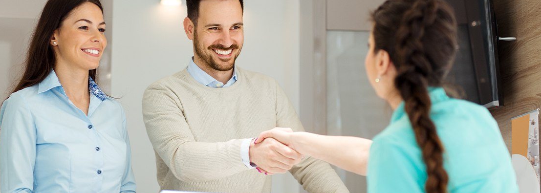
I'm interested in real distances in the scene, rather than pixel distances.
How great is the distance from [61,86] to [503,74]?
1.84 metres

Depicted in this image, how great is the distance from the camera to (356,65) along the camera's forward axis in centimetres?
383

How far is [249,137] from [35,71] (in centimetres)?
89

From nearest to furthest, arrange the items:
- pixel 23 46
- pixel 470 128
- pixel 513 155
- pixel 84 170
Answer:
pixel 470 128, pixel 84 170, pixel 513 155, pixel 23 46

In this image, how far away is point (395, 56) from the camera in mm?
1055

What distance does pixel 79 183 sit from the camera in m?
2.13

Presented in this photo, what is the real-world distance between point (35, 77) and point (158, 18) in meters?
1.62

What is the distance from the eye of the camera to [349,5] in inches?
150

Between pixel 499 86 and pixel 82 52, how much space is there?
1657 millimetres

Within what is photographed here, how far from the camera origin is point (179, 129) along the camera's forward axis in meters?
2.38

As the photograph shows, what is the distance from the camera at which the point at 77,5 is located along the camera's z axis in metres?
2.38

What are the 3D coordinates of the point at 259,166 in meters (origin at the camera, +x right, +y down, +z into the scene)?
(-0.04, 0.23, 2.04)

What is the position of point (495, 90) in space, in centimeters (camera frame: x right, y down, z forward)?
(91, -2, 259)

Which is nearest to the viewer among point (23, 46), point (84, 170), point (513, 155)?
point (84, 170)

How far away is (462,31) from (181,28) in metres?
1.75

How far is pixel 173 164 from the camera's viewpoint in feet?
7.40

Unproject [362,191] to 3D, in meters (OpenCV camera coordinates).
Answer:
(0.55, 0.57, 3.81)

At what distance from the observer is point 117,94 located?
3.71 metres

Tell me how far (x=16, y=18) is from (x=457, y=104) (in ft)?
10.0

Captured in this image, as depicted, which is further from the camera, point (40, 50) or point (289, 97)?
point (289, 97)

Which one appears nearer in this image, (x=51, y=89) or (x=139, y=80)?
(x=51, y=89)

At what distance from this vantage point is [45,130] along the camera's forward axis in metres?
2.10
